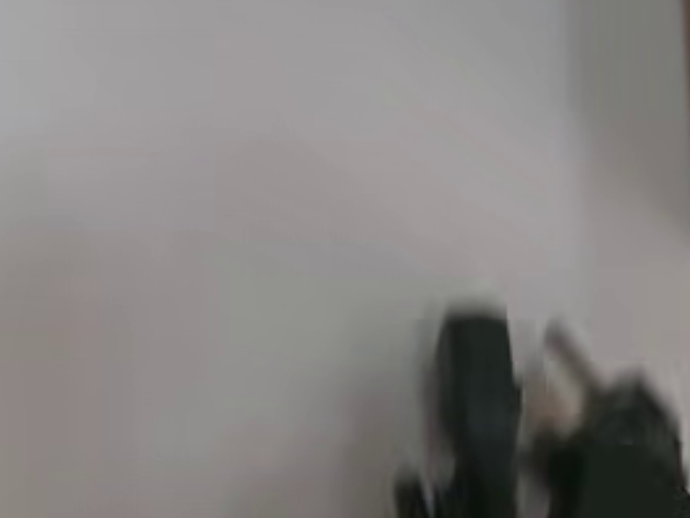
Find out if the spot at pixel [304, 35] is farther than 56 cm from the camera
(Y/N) N
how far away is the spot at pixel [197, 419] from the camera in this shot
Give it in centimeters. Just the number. 25.5
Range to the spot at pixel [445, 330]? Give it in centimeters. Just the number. 26.8
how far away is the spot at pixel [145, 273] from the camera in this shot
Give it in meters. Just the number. 0.263
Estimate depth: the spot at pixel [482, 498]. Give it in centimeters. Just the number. 24.8
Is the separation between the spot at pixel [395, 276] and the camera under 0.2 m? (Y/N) N
